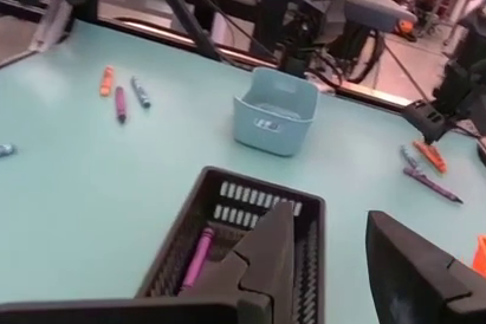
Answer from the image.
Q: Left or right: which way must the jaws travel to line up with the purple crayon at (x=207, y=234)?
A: Left
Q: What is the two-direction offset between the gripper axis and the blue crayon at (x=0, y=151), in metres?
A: 0.283 m left, 0.058 m down
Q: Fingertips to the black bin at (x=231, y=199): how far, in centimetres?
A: Approximately 24.7 cm
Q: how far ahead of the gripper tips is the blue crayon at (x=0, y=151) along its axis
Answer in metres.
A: Approximately 0.230 m
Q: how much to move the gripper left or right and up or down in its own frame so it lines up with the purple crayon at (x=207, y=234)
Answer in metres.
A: 0.089 m left, 0.119 m down
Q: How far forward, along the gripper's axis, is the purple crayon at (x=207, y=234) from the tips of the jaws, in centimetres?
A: Approximately 19.0 cm
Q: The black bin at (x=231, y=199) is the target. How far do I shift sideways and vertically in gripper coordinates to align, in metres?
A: 0.071 m left, 0.098 m down
